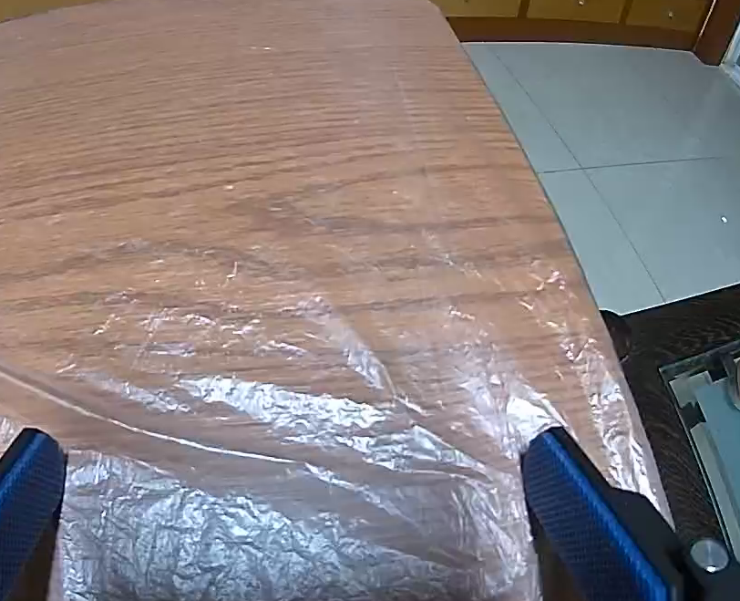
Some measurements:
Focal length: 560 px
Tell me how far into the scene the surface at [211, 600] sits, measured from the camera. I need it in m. About 0.095 m.
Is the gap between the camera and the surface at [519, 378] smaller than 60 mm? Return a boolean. False
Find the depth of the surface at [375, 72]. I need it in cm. About 19.2 cm.
